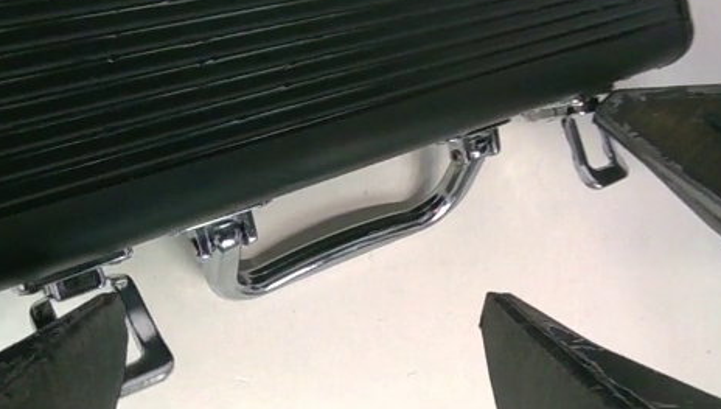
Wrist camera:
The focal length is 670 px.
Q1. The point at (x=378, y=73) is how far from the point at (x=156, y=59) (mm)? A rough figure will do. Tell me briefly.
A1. ~64 millimeters

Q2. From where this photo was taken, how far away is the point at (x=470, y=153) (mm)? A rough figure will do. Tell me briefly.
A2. Close to 257 millimeters.

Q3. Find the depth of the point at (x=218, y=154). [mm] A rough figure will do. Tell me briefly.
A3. About 163 millimeters.

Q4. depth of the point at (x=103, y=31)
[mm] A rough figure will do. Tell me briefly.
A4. Its depth is about 147 millimeters.

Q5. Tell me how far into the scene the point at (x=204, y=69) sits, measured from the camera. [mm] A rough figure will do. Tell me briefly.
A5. Estimated at 161 millimeters.

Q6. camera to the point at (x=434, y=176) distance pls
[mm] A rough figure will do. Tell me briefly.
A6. It's 278 millimeters away.

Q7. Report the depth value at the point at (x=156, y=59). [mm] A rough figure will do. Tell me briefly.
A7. The camera is 154 millimeters from the point at (x=156, y=59).

